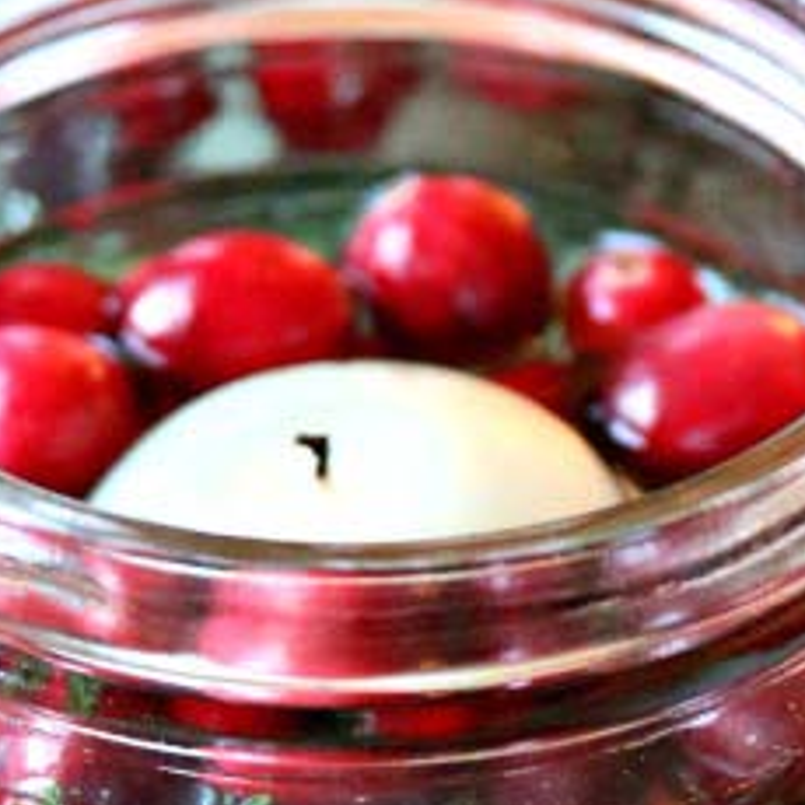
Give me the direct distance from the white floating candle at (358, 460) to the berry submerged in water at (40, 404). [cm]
2.2

